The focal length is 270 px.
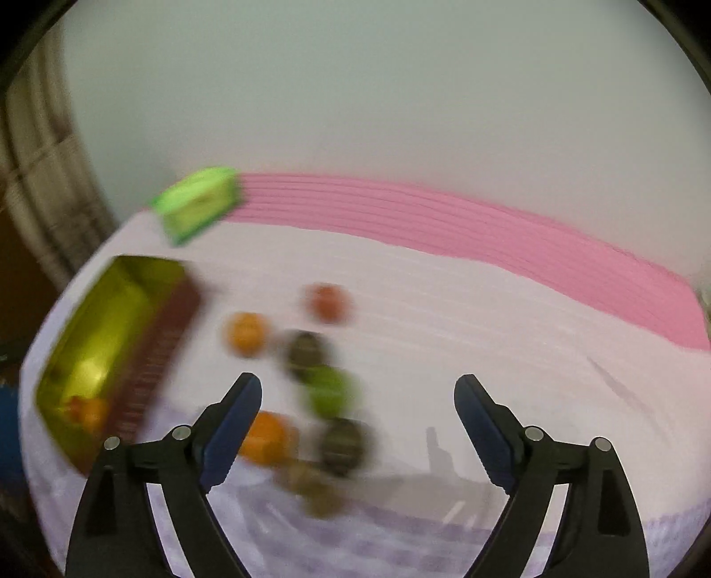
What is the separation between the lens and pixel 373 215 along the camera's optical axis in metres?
0.344

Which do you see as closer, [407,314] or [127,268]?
[407,314]

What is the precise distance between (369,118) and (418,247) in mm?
206

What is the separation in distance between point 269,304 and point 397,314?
0.124 m

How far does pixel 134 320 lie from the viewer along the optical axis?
9.87 inches

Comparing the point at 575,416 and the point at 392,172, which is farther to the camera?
the point at 392,172

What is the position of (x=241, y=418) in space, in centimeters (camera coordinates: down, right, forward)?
(4.1, -4.0, 8.4)

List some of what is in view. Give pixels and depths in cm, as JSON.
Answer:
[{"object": "green fruit", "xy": [331, 394], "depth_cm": 17.1}, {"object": "orange", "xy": [267, 438], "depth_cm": 15.3}]

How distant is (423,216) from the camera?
33.9 cm

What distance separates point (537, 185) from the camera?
29.8cm

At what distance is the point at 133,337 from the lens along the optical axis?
0.236m

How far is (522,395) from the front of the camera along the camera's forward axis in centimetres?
18.7

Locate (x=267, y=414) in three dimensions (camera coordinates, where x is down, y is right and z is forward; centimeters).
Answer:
(7.7, -6.1, 16.8)

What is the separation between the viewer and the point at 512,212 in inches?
13.46

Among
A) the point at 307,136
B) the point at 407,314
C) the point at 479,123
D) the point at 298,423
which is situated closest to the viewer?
the point at 298,423

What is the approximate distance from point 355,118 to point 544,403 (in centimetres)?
41.3

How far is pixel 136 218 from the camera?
0.419 meters

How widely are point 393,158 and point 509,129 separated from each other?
0.573 ft
